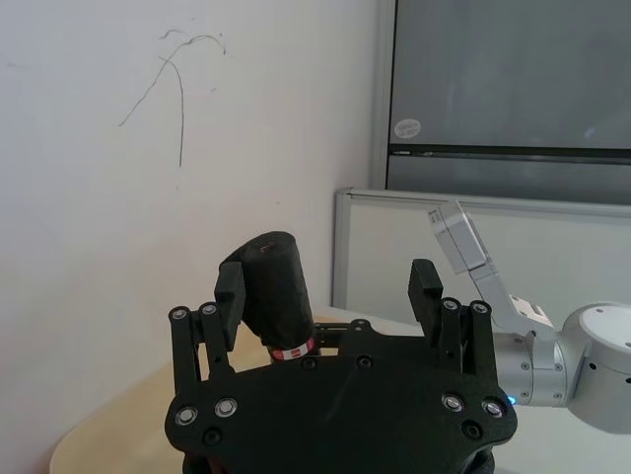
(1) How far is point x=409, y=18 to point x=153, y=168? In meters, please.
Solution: 0.823m
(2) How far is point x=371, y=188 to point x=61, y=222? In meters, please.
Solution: 0.822m
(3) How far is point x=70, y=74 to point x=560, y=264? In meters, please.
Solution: 0.767m
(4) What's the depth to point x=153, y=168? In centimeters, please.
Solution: 37.0cm
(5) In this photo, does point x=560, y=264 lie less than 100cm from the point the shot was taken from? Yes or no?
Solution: yes
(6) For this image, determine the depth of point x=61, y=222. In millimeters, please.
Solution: 307mm
